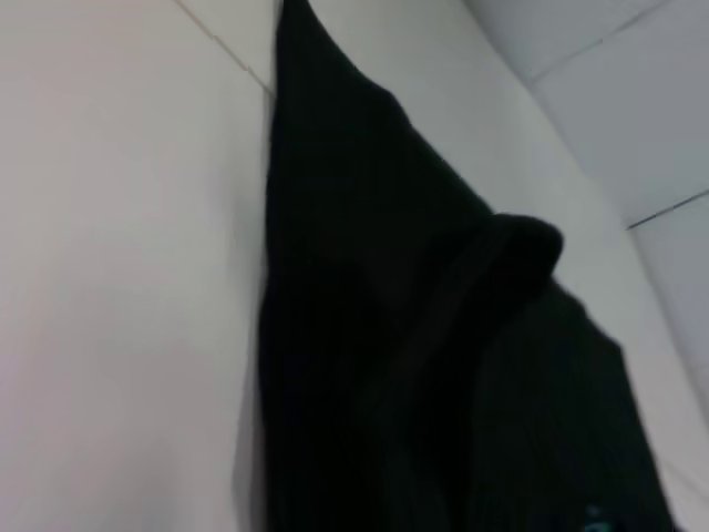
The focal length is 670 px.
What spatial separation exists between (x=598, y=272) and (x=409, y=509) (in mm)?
638

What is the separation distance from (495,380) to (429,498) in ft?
0.457

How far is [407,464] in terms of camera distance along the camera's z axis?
293 mm

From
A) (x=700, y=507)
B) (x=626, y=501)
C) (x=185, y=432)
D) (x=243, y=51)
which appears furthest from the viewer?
(x=700, y=507)

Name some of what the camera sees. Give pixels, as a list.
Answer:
- shirt (421, 334)

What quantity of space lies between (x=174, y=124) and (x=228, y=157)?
1.19 inches

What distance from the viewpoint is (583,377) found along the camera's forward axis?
0.573m

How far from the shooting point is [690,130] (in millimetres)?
1046

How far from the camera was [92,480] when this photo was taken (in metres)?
0.180

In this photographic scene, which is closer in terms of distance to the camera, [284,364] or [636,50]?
[284,364]

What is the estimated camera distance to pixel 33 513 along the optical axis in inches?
6.46

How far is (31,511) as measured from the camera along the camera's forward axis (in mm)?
164

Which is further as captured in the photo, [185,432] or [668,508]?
[668,508]

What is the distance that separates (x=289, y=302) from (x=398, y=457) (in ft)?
0.262

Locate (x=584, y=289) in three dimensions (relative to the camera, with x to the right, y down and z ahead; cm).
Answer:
(25.7, 2.1, 73.4)

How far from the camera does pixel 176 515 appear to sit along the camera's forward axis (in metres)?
0.197

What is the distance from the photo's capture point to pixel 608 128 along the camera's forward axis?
104.6cm

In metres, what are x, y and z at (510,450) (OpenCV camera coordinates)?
(0.095, 0.105, 0.395)
